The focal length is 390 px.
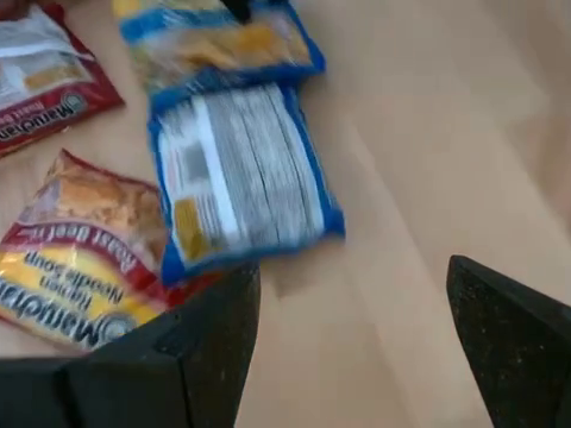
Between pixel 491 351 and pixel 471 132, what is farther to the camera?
pixel 471 132

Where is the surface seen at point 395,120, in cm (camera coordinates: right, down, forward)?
(8.1, -6.8, 27.8)

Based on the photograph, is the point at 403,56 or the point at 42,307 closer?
the point at 42,307

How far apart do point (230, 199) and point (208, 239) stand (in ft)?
0.086

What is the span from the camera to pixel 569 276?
22.4cm

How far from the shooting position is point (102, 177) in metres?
0.275

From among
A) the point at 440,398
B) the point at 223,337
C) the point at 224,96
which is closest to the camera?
the point at 223,337

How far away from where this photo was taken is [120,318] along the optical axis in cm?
22.3

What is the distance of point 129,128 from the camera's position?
1.010 feet

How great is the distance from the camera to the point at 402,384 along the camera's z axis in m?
0.218

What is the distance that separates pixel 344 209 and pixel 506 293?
7.28 inches

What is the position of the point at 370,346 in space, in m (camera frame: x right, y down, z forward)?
(0.051, 0.079, 0.227)

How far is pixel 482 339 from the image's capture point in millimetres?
83

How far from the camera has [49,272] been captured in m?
0.236

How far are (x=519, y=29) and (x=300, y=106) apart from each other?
0.185m

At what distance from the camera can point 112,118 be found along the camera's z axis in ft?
1.026

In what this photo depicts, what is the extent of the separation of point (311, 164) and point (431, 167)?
0.088m

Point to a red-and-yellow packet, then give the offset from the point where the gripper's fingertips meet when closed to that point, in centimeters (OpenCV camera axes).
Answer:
(74, 264), offset (-14.2, 1.0, 12.7)
